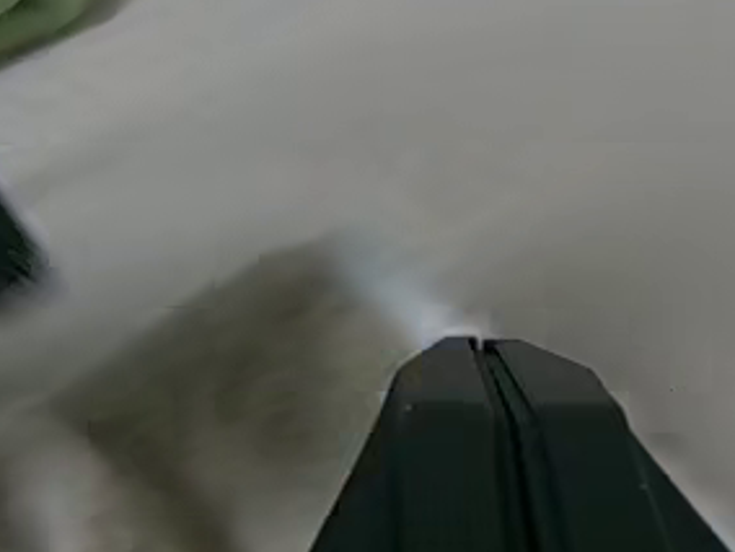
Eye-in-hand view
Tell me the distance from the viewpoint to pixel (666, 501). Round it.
7 cm from the camera.
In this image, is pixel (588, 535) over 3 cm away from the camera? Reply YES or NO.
YES
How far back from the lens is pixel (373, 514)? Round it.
7 cm or so.
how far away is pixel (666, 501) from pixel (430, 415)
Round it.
About 2 cm, straight-line.
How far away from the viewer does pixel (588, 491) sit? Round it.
7 cm from the camera.
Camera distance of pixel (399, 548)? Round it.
Its depth is about 6 cm.
